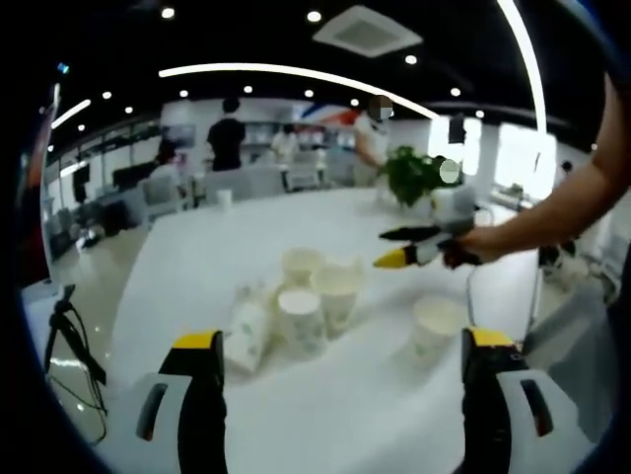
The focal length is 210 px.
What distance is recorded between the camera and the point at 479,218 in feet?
3.247

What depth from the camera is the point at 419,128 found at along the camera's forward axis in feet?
17.708

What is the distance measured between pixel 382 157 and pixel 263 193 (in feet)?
3.158

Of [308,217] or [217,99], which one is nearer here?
[308,217]

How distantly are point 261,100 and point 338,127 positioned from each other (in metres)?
2.140

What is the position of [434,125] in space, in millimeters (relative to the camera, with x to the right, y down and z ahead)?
(2849, -3384, 4981)

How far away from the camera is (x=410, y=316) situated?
1.108ft

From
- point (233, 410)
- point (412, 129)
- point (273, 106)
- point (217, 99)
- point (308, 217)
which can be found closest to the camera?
point (233, 410)

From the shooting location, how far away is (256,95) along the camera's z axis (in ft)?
12.907

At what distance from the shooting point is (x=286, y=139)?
153.07 inches

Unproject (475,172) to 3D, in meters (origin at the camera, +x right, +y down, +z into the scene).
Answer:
(3.599, -1.807, 4.366)

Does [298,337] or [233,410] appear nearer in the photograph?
[233,410]

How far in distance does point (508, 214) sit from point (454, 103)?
4128mm

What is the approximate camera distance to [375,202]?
1090 mm

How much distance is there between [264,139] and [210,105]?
169.6cm

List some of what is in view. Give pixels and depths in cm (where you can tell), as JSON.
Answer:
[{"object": "potted plant", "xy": [415, 176], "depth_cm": 75.2}, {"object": "tipped cup", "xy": [246, 335], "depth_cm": 23.2}, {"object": "tripod", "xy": [71, 338]}, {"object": "white table", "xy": [226, 248], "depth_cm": 53.1}, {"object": "lone cup", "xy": [437, 326], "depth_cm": 21.5}]

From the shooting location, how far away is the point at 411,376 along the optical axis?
0.742 ft

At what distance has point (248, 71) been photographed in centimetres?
340.7
